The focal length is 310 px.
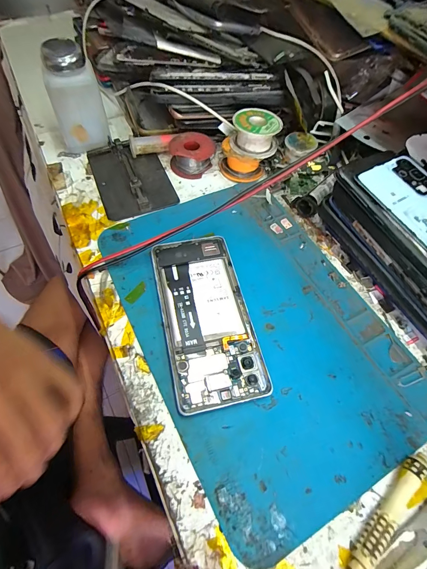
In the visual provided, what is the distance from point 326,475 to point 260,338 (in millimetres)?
108

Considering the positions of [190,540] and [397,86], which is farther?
[397,86]

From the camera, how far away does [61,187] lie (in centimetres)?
35.0

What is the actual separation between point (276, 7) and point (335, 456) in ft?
1.563

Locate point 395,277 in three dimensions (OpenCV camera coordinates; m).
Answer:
(0.155, -0.006, 0.261)

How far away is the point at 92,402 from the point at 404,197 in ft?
1.722

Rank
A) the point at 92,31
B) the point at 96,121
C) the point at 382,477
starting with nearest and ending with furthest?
1. the point at 382,477
2. the point at 96,121
3. the point at 92,31

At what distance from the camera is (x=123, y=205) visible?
333mm

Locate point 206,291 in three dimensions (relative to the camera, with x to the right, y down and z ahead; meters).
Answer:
(-0.006, 0.006, 0.275)

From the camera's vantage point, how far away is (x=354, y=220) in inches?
11.02

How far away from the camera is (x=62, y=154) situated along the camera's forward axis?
1.244 feet

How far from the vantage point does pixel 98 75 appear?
457mm

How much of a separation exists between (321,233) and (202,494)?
0.263 metres

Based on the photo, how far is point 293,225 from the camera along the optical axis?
333 millimetres

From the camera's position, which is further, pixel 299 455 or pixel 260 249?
pixel 260 249

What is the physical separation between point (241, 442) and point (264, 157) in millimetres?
286

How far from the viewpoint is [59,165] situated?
36.7 centimetres

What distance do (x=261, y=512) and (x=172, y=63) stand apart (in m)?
0.478

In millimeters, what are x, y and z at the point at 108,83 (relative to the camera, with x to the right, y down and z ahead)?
(-158, -302, 462)

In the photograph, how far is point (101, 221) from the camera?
324mm

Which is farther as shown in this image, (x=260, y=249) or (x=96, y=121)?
(x=96, y=121)

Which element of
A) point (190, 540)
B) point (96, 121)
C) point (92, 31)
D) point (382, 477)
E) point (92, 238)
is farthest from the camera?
point (92, 31)

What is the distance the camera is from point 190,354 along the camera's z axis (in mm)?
247
